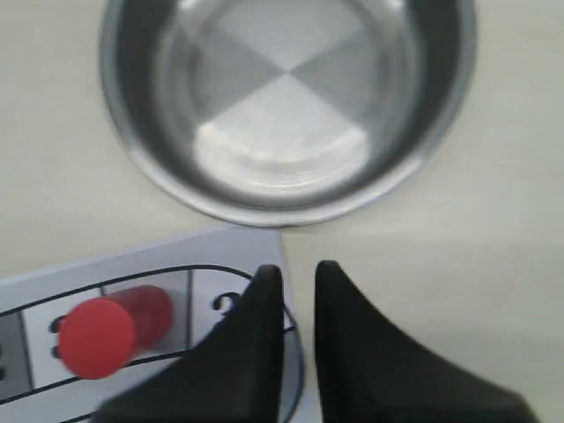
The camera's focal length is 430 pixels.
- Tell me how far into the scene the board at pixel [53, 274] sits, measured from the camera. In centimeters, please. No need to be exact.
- 24 cm.
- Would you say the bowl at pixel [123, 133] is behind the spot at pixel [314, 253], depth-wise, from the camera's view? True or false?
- False.
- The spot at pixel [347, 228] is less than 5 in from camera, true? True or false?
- False.
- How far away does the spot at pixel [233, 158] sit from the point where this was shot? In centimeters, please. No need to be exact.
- 25 cm or so.
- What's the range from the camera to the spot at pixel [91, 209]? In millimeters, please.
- It's about 246 mm away.
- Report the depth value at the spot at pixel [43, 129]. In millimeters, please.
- Depth: 250 mm.
